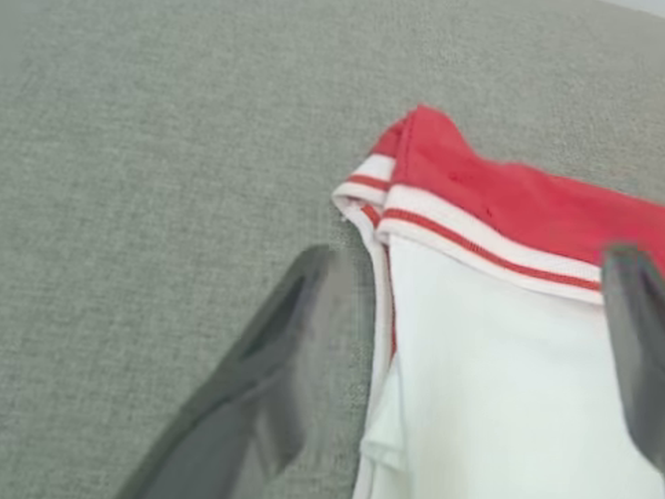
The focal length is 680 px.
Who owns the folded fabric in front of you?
I can't tell who owns it from the photo.

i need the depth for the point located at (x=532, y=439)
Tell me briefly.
0.163 m from the camera.

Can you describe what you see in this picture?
A folded white and red piece of fabric with striped trim lies on a grey textured surface, with two dark, blurry gripper fingers in front of it.

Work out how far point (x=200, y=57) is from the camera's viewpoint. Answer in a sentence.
It's 0.260 m away.

